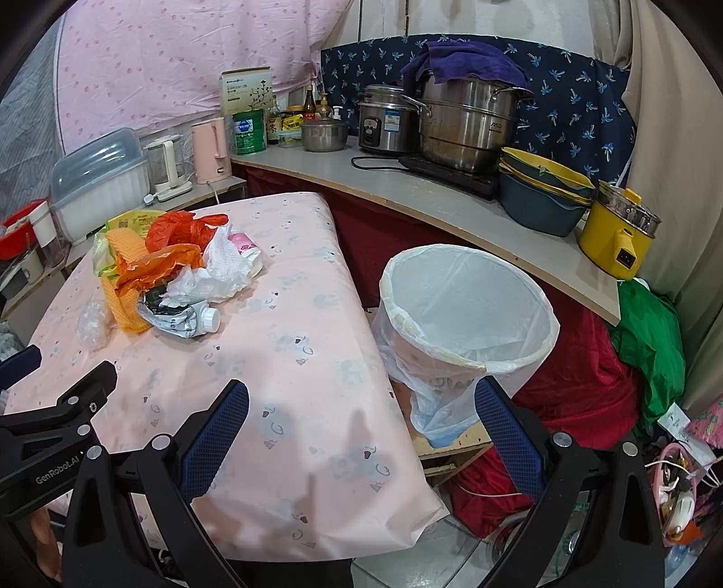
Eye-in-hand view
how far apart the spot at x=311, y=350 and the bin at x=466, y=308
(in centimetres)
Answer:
31.9 centimetres
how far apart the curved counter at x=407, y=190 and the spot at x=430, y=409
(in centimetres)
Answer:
48.0 centimetres
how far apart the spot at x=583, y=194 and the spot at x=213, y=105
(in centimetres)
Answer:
134.7 centimetres
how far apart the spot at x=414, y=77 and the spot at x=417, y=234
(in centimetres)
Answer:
44.2 centimetres
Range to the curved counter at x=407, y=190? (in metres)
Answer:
0.599 metres
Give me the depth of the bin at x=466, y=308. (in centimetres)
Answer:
49.1 centimetres
